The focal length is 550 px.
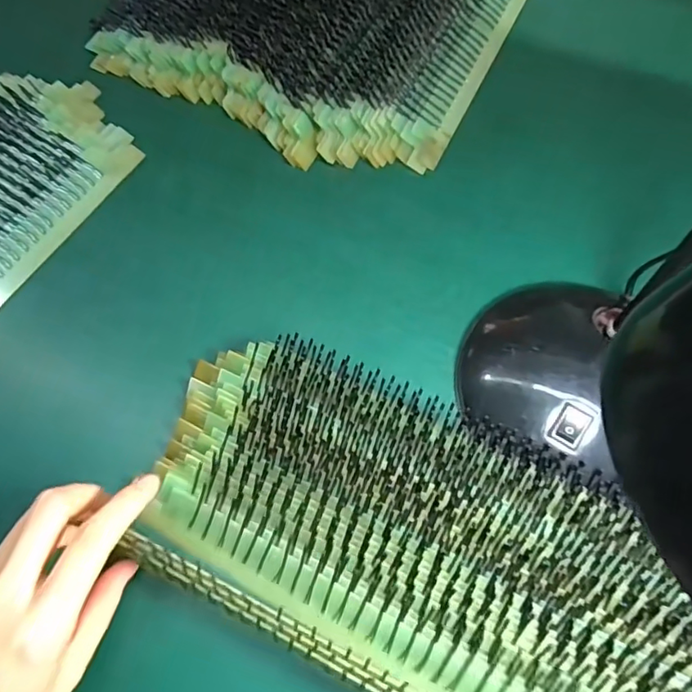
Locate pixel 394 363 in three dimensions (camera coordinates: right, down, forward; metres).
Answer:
(0.026, 0.009, 0.313)

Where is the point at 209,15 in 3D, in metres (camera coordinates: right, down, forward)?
(-0.112, -0.273, 0.425)

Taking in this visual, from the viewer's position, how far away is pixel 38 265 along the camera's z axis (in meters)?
0.370

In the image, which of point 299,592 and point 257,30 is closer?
point 299,592

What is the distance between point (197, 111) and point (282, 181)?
0.104m

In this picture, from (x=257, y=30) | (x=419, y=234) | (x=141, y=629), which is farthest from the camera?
(x=257, y=30)

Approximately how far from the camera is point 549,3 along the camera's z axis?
47.0 cm

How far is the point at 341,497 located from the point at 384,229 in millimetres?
192

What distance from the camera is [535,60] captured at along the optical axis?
0.427 m

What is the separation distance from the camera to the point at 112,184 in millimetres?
394

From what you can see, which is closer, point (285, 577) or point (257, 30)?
point (285, 577)

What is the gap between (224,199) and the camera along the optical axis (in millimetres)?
396

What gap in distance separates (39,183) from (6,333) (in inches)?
4.51

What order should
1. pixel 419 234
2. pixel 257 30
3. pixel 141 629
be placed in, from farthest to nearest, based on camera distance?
1. pixel 257 30
2. pixel 419 234
3. pixel 141 629

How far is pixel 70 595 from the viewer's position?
0.227 m

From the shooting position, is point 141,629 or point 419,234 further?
point 419,234

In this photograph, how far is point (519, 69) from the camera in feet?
1.398

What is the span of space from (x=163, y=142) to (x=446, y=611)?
37.3 centimetres

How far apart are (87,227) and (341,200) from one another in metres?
0.188

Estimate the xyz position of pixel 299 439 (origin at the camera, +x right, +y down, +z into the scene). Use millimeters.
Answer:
(-25, 49, 293)

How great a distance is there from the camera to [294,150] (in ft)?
1.313

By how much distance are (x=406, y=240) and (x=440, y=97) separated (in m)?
0.129

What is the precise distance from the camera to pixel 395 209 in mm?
391
